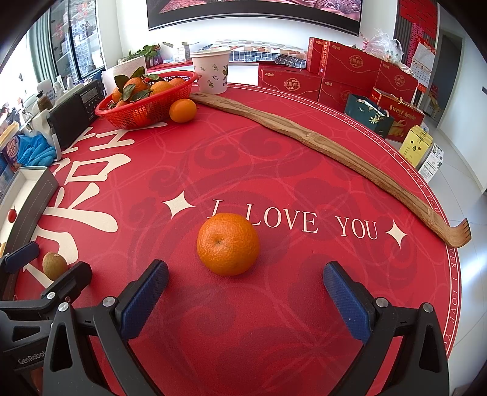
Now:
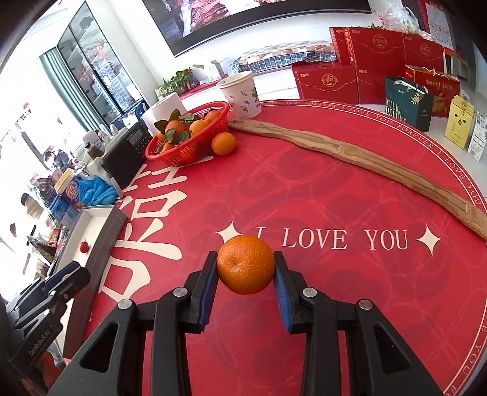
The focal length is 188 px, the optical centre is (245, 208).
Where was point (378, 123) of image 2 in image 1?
[346, 124]
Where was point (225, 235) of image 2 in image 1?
[174, 206]
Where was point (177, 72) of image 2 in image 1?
[145, 46]
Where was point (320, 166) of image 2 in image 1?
[287, 148]
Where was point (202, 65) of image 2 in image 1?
[171, 44]
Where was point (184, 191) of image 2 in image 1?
[129, 154]
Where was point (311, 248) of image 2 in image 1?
[279, 228]
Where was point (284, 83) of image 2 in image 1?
[246, 78]
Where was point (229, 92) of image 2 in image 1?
[200, 62]
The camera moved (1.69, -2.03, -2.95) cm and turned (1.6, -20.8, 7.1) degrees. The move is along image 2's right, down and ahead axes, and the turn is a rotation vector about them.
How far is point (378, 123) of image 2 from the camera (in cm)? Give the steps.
In image 1: (346, 124)
Lens distortion: too large to triangulate
Depth ≈ 20.0 cm
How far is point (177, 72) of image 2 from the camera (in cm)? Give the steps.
In image 1: (145, 46)
Lens distortion: too large to triangulate
Depth ≈ 145.8 cm
